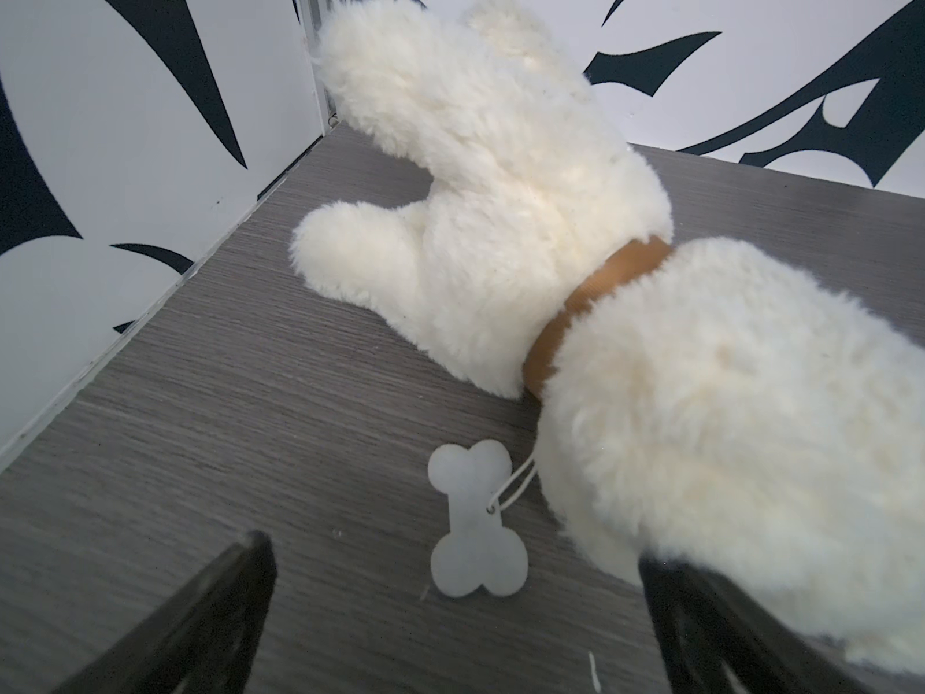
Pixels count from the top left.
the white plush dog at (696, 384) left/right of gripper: right
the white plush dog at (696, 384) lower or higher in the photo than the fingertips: higher
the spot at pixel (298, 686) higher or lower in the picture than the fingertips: lower
